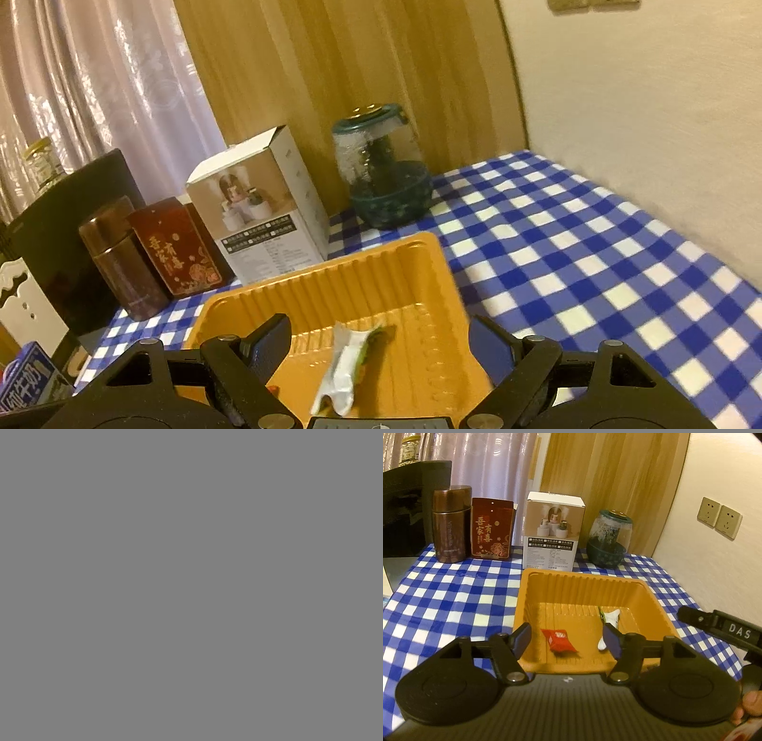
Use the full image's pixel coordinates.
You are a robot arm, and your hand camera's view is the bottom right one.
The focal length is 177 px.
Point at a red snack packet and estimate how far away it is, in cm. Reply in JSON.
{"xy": [559, 640], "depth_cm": 26.3}
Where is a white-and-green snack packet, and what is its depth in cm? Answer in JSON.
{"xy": [609, 617], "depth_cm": 33.6}
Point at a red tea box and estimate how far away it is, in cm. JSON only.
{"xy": [491, 535], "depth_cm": 40.9}
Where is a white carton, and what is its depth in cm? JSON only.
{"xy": [554, 532], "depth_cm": 40.7}
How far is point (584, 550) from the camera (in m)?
0.591
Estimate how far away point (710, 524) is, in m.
0.418
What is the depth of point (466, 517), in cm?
37.4
